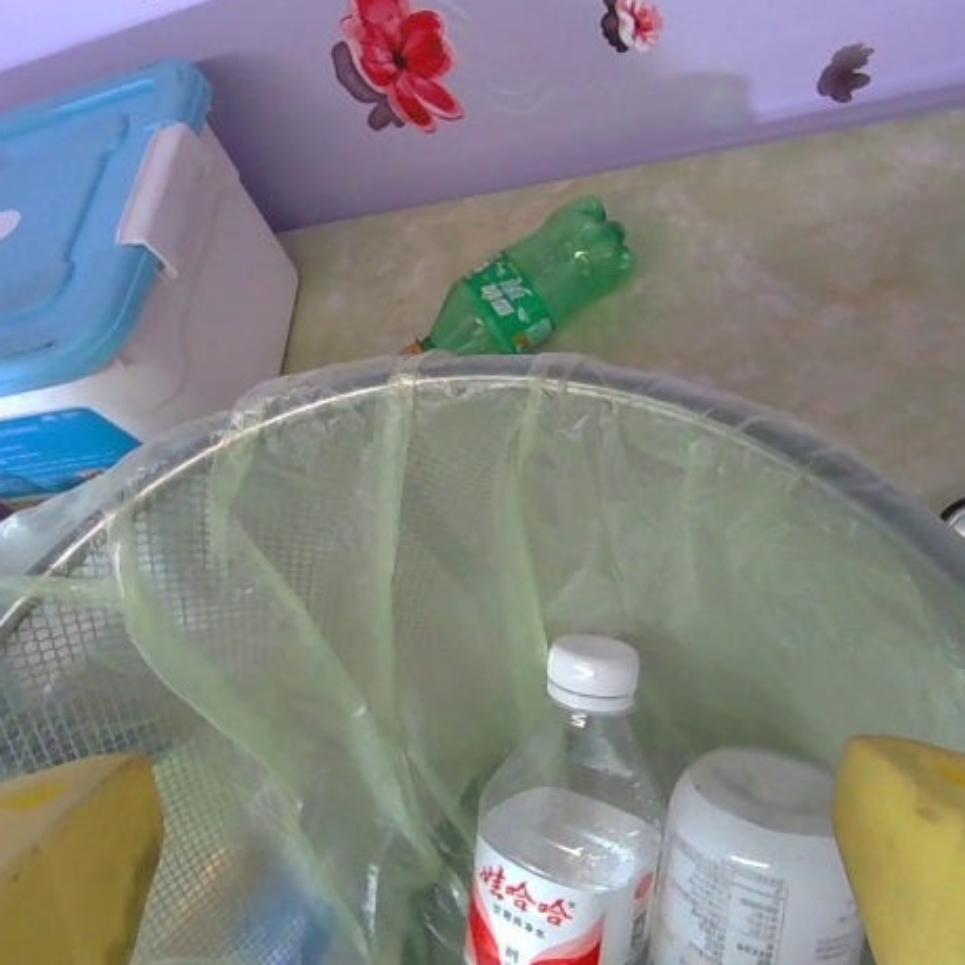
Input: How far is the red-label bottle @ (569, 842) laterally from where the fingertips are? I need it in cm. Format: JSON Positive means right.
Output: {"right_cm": 2.8}
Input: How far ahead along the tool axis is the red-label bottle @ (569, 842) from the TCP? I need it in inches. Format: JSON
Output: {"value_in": 5.0}
